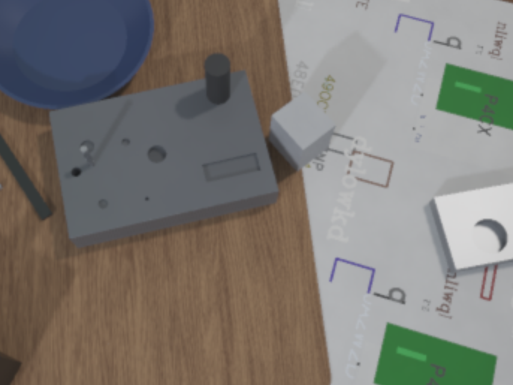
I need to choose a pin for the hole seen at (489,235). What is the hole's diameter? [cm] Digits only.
4
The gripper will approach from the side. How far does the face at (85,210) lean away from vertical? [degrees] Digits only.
90
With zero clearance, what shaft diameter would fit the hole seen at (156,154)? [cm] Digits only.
2
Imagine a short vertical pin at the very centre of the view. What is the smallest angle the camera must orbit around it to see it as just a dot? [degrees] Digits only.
19
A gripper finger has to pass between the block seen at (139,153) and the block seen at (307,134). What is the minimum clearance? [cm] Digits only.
1
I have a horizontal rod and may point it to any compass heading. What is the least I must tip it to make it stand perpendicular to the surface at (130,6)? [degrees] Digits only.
51
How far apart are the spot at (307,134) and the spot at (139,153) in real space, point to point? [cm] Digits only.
17
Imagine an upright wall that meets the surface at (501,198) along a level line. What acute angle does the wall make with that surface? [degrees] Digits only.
90
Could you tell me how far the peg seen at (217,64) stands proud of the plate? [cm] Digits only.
6
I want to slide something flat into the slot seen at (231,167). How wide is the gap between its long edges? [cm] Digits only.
2
